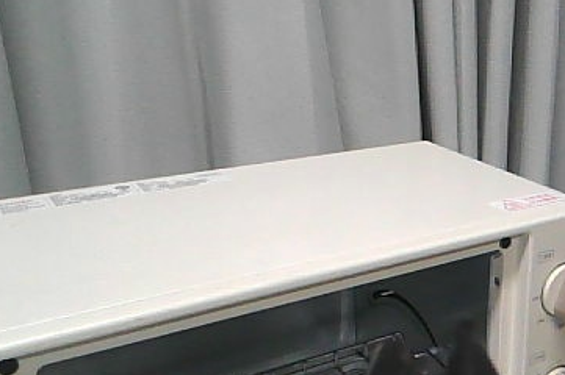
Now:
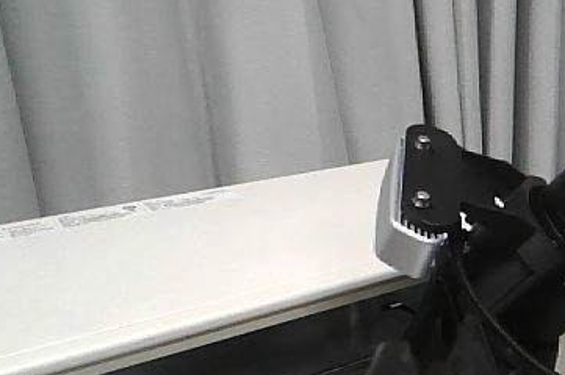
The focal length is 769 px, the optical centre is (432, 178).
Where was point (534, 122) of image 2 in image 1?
[530, 115]
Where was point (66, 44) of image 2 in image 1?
[62, 22]
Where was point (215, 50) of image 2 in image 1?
[211, 33]
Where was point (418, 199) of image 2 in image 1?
moved
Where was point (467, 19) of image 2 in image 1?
[465, 10]
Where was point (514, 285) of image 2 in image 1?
moved
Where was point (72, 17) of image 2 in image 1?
out of view
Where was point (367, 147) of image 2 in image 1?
[362, 136]
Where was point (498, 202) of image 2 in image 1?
moved
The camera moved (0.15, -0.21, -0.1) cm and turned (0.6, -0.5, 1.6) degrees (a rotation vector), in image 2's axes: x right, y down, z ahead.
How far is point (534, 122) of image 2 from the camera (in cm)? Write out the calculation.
Match in image 1: (530, 115)
Lens distortion: small
With the camera's turn undone = (530, 115) rotated by (-0.6, 0.5, -1.6) degrees = (535, 120)
Disparity in y = 120 - 122 = -2 px, too small to triangulate
Depth ≈ 92.9 cm
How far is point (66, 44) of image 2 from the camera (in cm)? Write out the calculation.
Match in image 1: (62, 22)
Lens distortion: small
With the camera's turn undone = (62, 22) rotated by (-0.6, 0.5, -1.6) degrees = (67, 41)
Disparity in y = 41 - 44 = -3 px, too small to triangulate
Depth ≈ 61.9 cm
